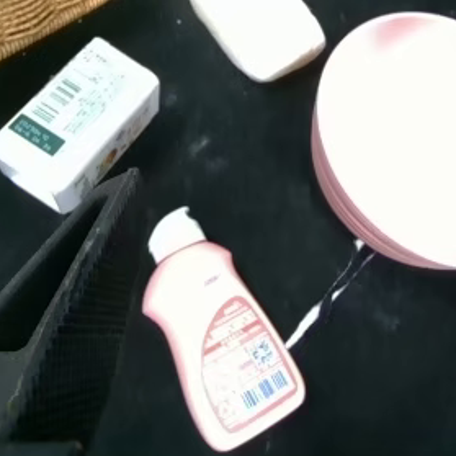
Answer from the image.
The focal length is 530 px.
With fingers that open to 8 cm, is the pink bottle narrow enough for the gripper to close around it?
Yes
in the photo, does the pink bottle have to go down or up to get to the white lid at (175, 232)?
Up
